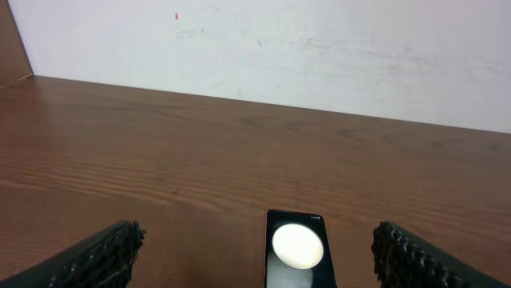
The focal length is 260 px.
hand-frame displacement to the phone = right 2 in; down 6 in; forward 4 in
